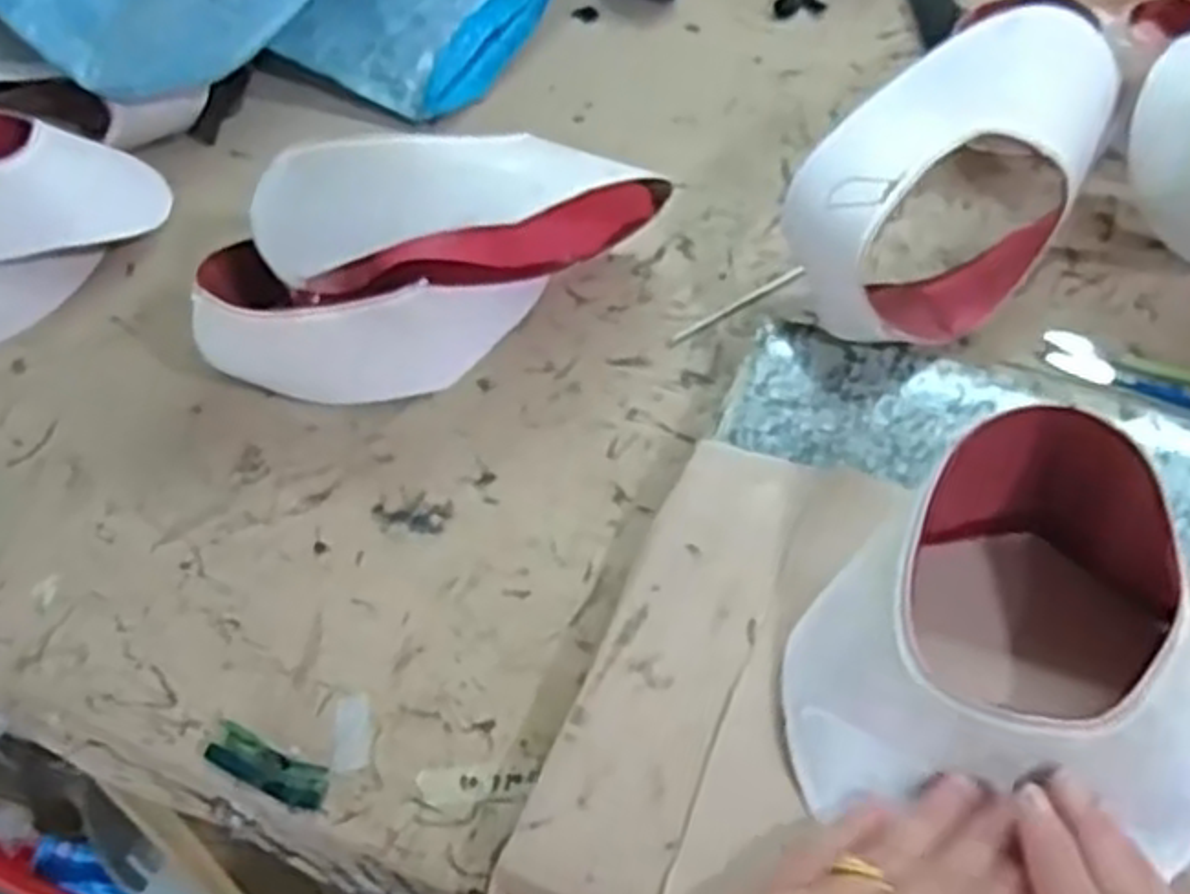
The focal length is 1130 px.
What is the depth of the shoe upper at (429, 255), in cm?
57.4
